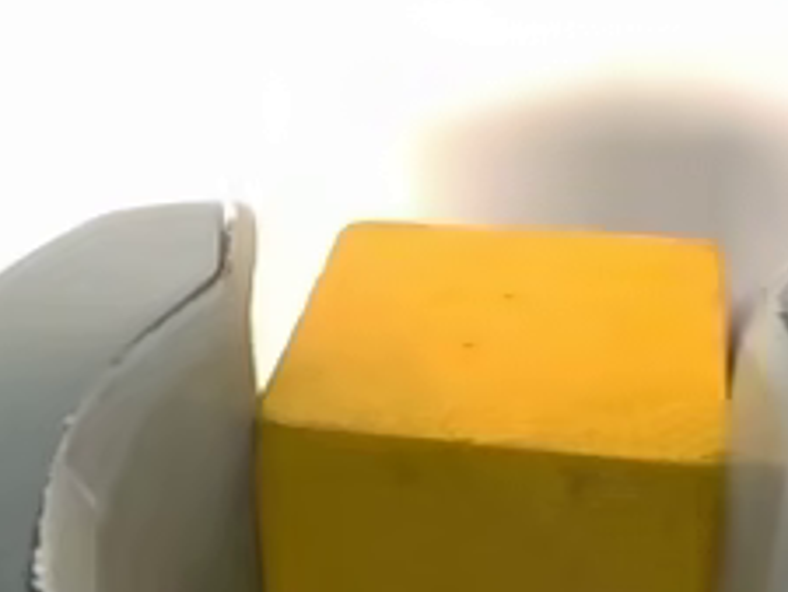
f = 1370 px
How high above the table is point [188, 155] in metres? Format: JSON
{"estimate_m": 0.000}
